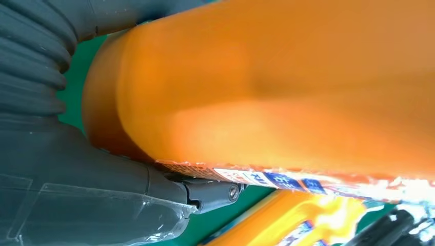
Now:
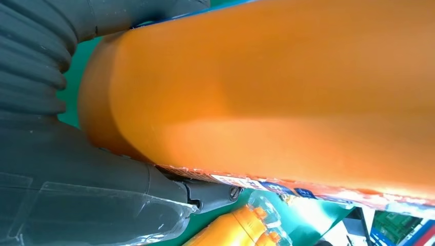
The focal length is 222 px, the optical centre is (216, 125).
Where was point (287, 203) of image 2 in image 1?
hidden
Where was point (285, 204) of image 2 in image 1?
hidden
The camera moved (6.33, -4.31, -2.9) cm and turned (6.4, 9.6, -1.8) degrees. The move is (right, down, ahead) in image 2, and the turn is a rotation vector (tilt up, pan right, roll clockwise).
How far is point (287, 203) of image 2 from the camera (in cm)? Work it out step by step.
Match in image 1: hidden, so can't triangulate
Depth by eye ≈ 44.5 cm
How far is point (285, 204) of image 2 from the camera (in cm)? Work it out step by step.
Match in image 1: hidden, so can't triangulate
Depth by eye ≈ 45.7 cm
